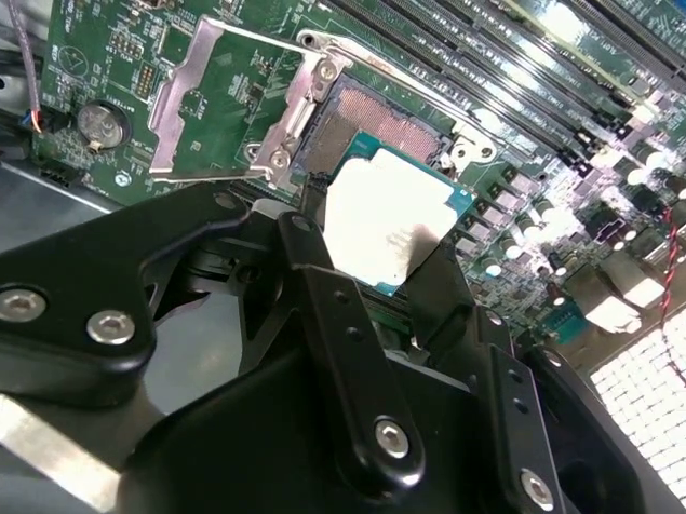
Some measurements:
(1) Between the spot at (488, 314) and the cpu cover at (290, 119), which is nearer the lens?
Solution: I'd say the spot at (488, 314).
